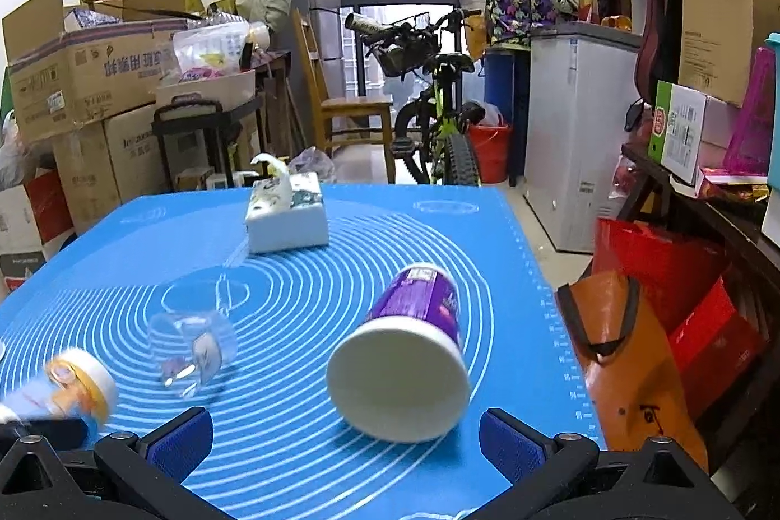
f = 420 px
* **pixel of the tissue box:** 289,219
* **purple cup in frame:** Yes
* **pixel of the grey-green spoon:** No grey-green spoon visible
